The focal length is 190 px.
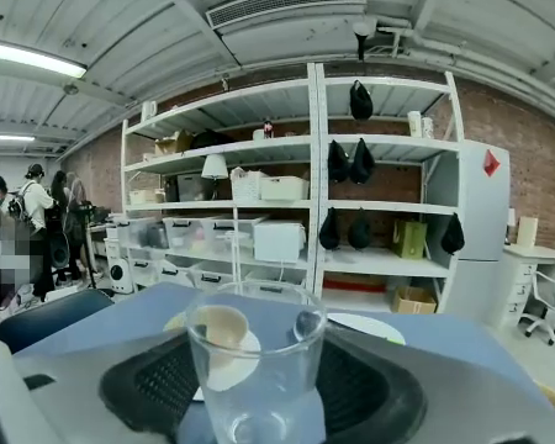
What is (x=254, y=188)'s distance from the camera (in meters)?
1.36

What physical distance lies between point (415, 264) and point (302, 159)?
128.1cm

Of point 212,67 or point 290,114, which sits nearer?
point 290,114

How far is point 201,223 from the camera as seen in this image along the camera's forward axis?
134.1cm

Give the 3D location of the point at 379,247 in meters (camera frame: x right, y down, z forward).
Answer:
(0.928, 0.219, 1.584)

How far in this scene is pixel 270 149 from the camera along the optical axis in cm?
134.0

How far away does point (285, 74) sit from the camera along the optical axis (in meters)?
1.73

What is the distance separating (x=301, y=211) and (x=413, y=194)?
3.551 feet

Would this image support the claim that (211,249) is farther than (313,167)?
Yes

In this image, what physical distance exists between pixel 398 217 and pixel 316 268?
1.00 m

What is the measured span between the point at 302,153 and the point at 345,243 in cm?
89.2

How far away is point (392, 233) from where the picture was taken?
155.7 centimetres

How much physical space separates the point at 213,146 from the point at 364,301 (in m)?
1.74

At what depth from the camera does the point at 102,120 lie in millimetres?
2353

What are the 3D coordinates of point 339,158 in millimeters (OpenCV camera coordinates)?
(374, -381, 1071)

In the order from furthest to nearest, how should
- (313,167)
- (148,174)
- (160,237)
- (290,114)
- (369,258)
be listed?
(148,174)
(290,114)
(160,237)
(369,258)
(313,167)

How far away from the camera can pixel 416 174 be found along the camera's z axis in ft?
4.98

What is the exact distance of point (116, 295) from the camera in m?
1.58

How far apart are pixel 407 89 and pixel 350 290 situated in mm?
1699

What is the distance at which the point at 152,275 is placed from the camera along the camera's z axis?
155.7cm

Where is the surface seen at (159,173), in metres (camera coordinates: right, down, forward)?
(-1.397, -0.605, 1.954)

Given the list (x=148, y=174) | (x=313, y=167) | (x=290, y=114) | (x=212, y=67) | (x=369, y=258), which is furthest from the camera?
(x=148, y=174)
